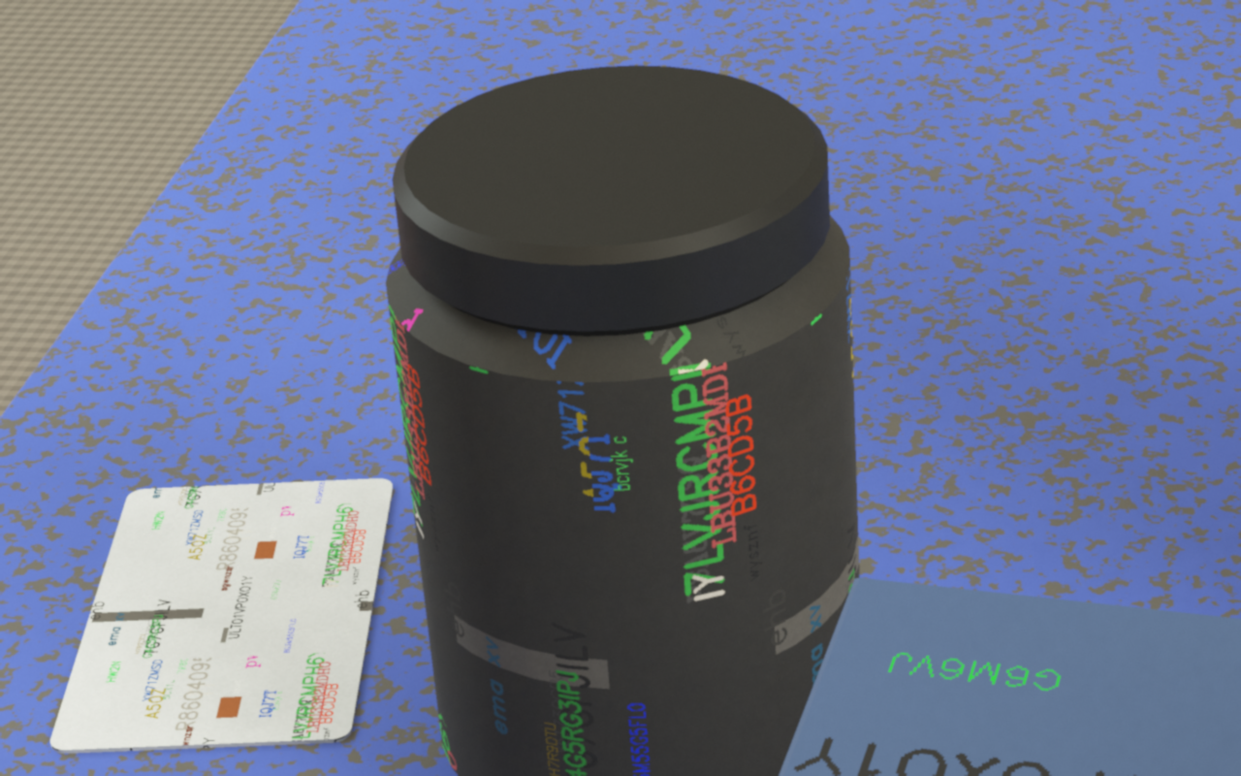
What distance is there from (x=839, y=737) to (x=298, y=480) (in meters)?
0.289

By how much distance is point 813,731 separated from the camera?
1.023 ft

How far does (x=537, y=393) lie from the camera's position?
1.406 feet

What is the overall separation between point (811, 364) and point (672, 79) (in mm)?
58

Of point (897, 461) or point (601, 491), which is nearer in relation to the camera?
point (601, 491)

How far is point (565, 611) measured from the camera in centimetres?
44.8

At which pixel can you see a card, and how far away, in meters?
[229, 619], 0.542 meters

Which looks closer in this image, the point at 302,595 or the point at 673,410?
the point at 673,410

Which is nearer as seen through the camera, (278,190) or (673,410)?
(673,410)

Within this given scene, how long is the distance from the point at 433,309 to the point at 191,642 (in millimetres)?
124

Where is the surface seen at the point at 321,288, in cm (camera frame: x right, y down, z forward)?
(-6.8, -2.3, 65.6)

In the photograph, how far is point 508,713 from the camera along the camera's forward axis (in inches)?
18.30

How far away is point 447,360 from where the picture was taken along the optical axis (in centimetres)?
43.6

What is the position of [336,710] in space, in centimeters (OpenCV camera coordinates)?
(-5.1, 5.8, 51.5)

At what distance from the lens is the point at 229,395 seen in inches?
24.28

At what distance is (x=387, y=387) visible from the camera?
24.21 inches

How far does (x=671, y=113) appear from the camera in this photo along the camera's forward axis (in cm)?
45.7

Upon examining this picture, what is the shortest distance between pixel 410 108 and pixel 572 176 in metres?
0.304
